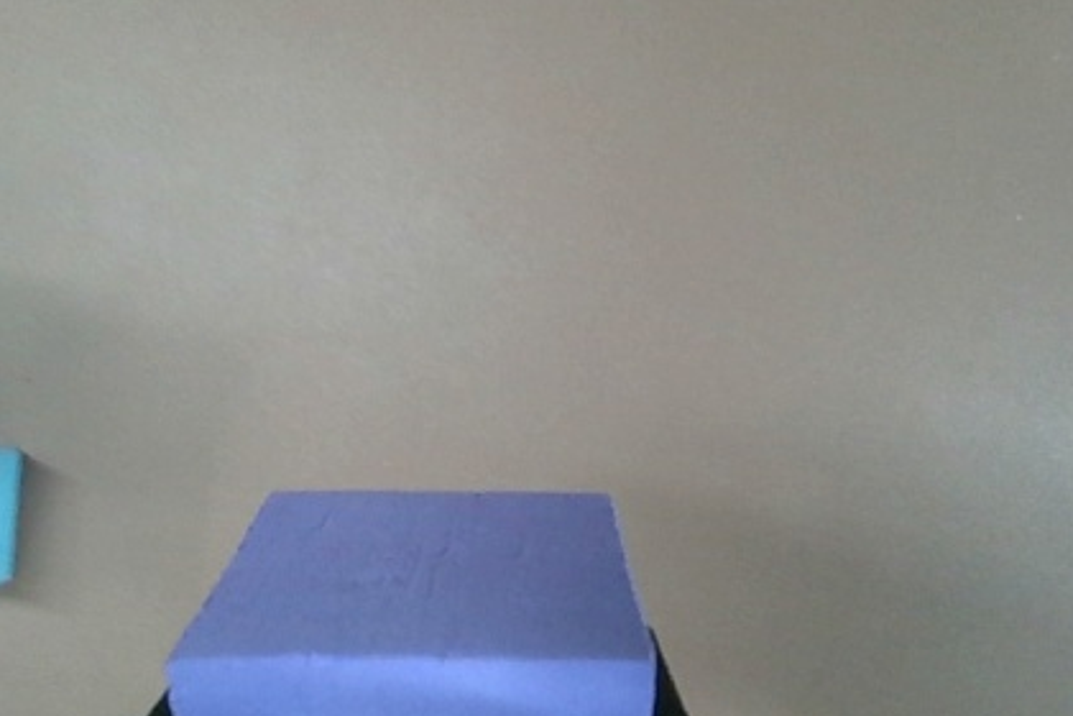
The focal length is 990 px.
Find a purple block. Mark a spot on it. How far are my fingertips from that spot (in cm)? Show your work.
Where the fingertips would meet: pixel (431, 707), depth ≈ 16.4 cm
Purple block: pixel (415, 673), depth ≈ 11.4 cm
Ahead = object depth - fingertip depth = 11.4 - 16.4 = -5.0 cm
Right of the fingertips ≈ 0.1 cm
Down from the fingertips ≈ -2.3 cm
Straight-line distance = sqrt(ahead^2 + right^2 + down^2) = sqrt((-5.0)^2 + 0.1^2 + (-2.3)^2) = 5.5 cm
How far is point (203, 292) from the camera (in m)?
0.436
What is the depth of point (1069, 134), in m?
0.406
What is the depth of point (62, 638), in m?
0.441
